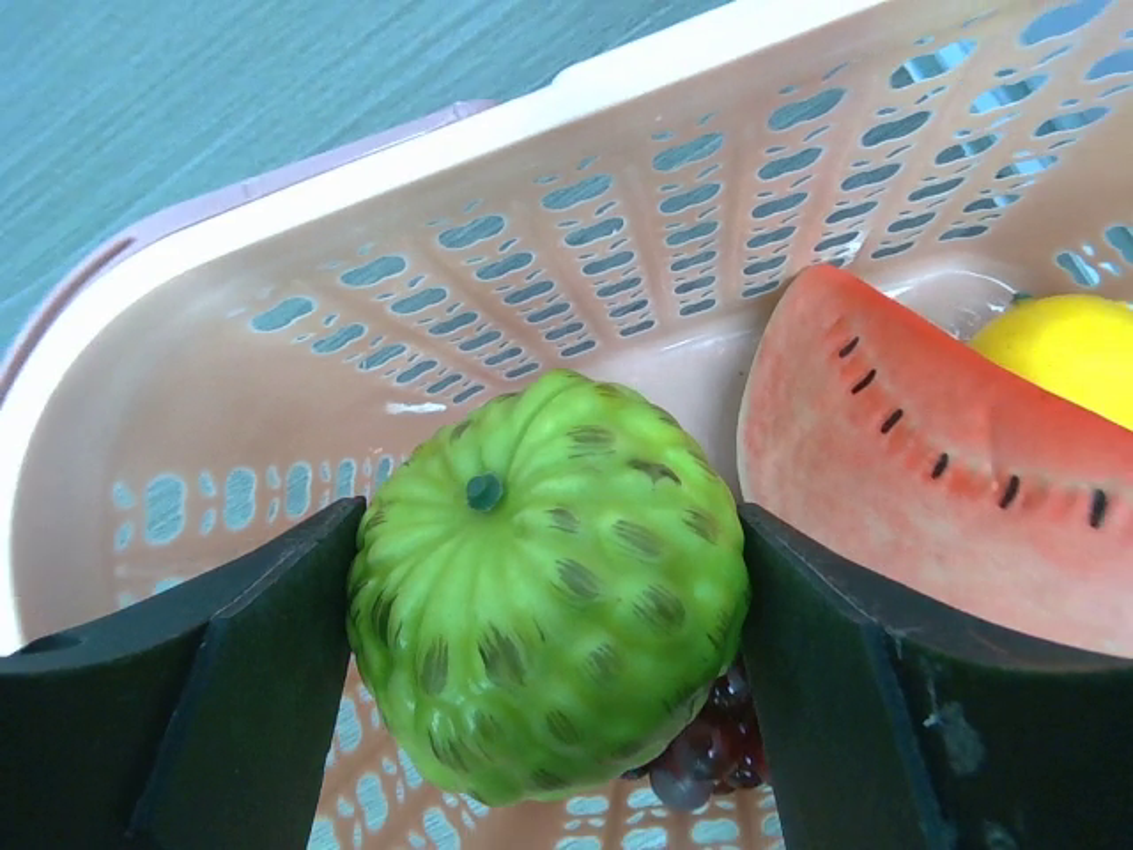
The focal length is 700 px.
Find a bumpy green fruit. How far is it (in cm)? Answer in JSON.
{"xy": [549, 576], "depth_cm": 10.7}
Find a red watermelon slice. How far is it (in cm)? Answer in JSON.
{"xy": [969, 486], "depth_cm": 16.6}
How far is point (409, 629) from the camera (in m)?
0.11
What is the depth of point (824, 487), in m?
0.20
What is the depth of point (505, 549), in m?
0.11
